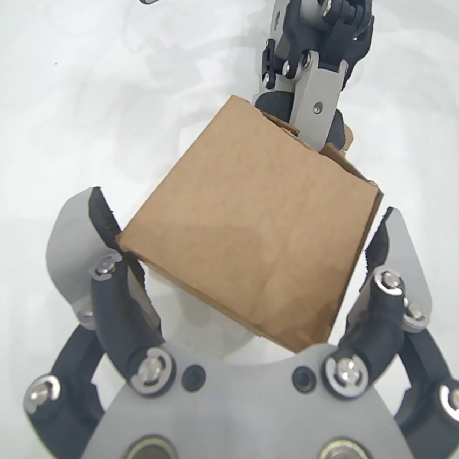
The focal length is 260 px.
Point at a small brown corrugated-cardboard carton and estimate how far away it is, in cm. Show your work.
Location: (257, 223)
Edge pixels: (174, 166), (350, 274)
Span in pixels = sqrt((350 - 174)^2 + (274 - 166)^2) = 206 px
Actual span ≈ 8.2 cm
Depth = focal length * actual span / span in pixels = 260 * 8.2 / 206 = 10.3 cm
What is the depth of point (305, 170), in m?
0.111
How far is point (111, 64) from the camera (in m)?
0.200
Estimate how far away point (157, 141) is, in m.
0.187
